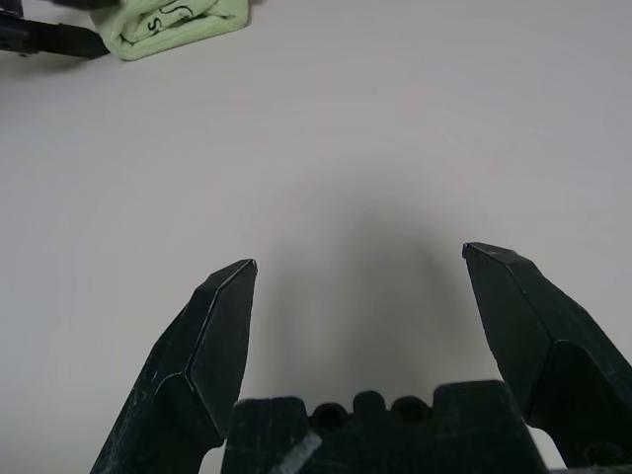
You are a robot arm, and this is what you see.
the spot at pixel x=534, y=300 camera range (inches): 3
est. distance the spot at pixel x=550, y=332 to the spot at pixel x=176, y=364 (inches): 3
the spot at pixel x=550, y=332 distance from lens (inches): 3
